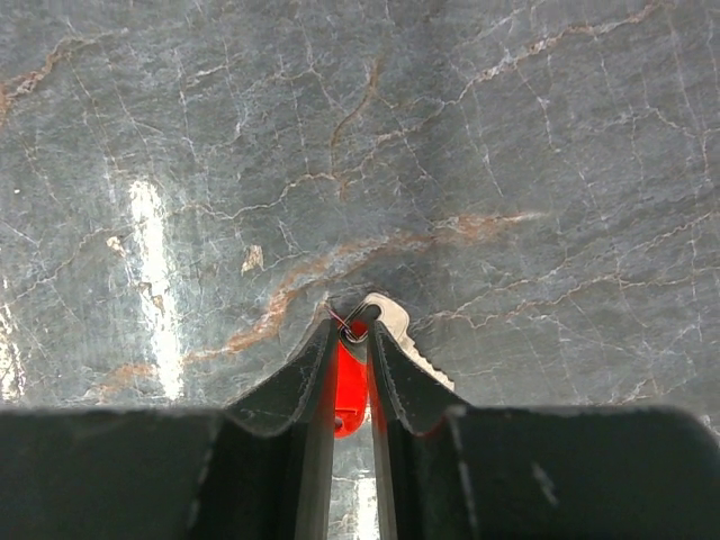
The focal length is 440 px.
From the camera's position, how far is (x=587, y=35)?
137 millimetres

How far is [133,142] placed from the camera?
14.3 centimetres

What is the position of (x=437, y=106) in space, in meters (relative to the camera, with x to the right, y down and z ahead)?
(0.026, -0.053, 0.142)

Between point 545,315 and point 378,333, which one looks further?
point 545,315

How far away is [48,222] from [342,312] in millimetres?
106

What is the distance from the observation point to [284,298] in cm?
15.8

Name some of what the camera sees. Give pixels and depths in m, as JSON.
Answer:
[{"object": "silver key", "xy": [395, 320], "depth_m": 0.161}]

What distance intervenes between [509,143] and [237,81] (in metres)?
0.090

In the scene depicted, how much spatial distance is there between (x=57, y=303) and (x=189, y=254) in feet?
0.172

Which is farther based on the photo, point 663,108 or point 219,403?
point 219,403

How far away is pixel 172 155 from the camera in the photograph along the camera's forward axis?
0.475ft

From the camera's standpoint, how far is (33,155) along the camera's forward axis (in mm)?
144

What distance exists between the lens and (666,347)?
166 mm

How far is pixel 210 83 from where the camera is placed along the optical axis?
0.139 m

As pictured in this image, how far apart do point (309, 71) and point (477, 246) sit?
8.1cm

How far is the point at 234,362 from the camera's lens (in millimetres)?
164

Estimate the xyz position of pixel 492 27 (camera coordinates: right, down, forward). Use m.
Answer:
(0.042, -0.076, 0.136)
